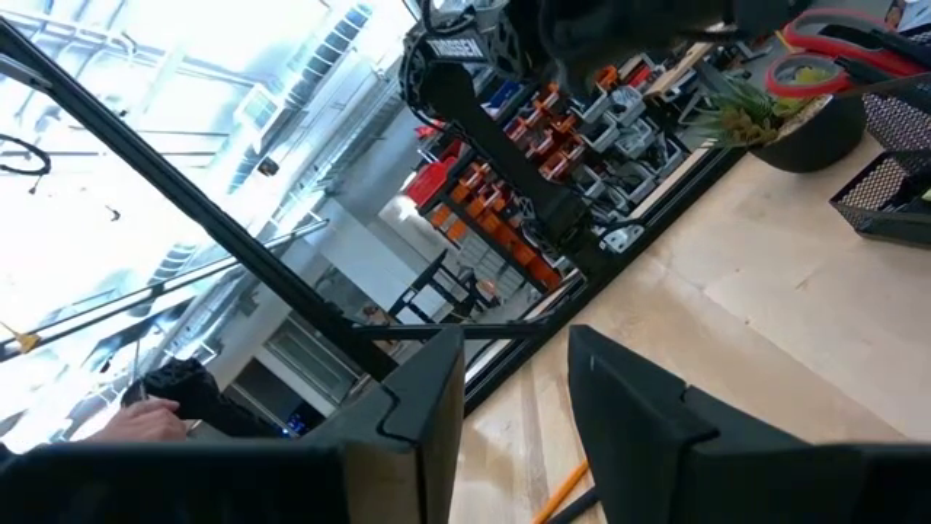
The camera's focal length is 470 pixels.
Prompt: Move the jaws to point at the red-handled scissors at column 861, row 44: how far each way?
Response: 27.3 centimetres to the right; 8.6 centimetres up.

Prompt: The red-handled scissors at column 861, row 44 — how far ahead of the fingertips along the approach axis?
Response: 27.4 centimetres.

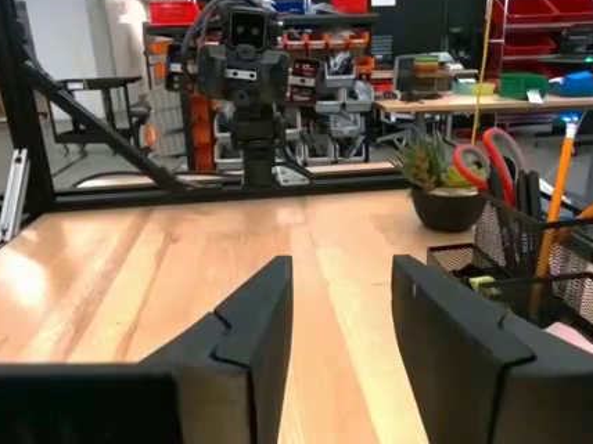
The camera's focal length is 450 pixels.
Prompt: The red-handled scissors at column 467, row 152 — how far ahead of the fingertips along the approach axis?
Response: 36.1 centimetres.

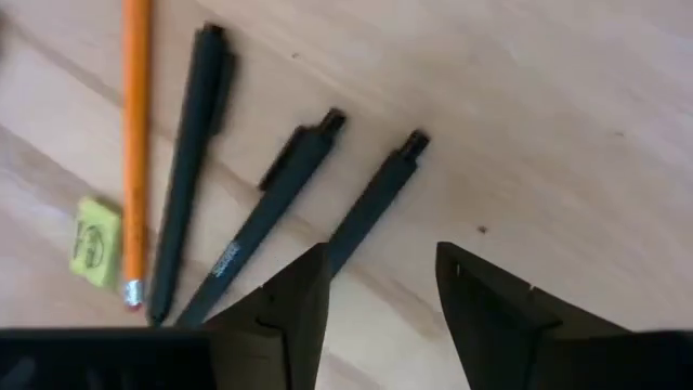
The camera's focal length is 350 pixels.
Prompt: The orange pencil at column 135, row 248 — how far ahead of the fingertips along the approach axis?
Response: 3.8 centimetres.

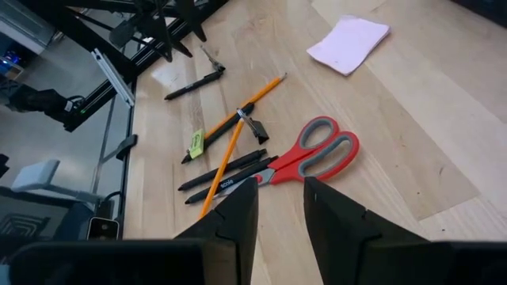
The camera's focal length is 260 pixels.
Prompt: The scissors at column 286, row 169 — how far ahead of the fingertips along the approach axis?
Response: 15.5 centimetres.

